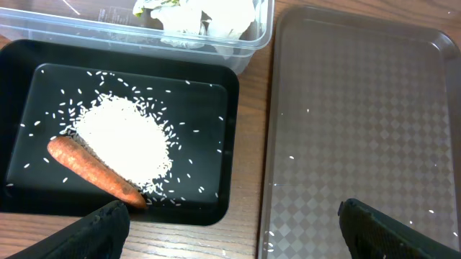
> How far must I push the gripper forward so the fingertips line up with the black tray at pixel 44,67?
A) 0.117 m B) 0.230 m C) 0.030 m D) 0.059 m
B
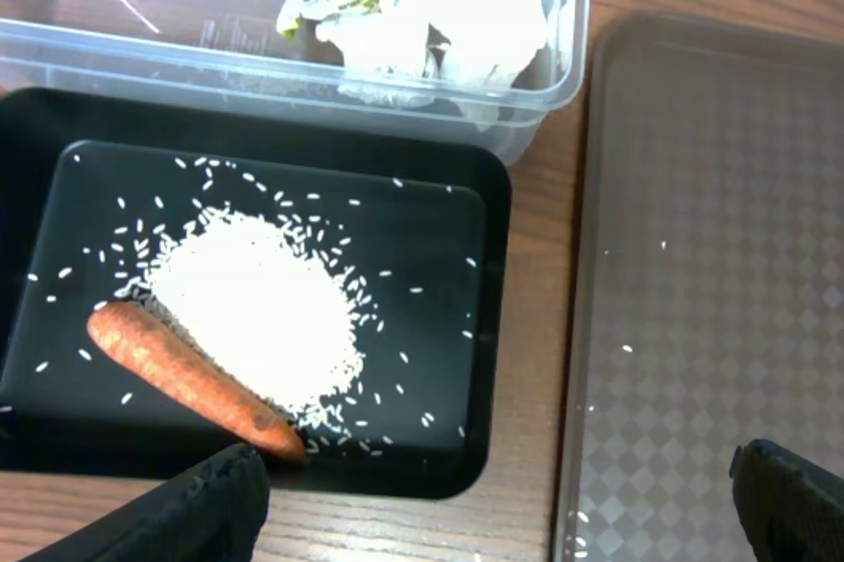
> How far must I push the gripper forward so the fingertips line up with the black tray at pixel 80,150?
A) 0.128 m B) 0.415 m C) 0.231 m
C
